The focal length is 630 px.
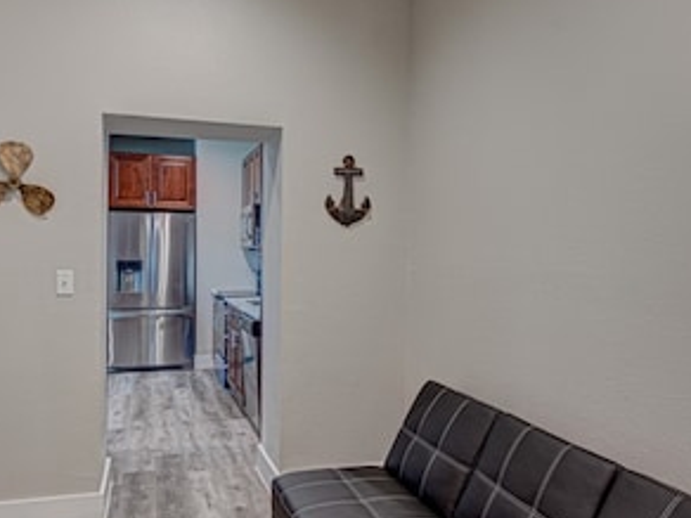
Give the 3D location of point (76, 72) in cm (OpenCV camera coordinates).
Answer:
(-134, -94, 316)

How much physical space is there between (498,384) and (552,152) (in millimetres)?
1025

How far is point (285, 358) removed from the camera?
11.5ft

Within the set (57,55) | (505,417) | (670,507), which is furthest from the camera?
(57,55)

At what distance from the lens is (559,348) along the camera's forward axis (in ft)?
7.57

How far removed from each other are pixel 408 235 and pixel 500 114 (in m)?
1.11

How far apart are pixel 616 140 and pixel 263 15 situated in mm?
2166

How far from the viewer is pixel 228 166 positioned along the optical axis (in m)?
7.29

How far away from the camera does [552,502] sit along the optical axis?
6.31ft

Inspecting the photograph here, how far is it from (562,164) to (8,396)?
2.80 meters

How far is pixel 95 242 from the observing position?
10.6 feet

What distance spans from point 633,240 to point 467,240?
1094 mm

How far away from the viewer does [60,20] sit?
10.3 ft

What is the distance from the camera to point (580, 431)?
2.19 meters

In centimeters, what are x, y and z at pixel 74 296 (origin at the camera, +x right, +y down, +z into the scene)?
(-138, 19, 323)

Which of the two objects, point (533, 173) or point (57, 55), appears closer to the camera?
point (533, 173)

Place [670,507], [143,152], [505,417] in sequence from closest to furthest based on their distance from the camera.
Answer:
[670,507] → [505,417] → [143,152]

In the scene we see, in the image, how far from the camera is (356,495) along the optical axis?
2.51m

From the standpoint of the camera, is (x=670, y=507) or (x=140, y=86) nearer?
(x=670, y=507)

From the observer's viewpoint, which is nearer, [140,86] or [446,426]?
[446,426]

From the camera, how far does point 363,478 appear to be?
2694mm

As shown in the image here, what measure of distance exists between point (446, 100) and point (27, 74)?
208 centimetres

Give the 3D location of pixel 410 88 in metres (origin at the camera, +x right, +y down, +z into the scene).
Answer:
(0.39, -1.00, 3.66)
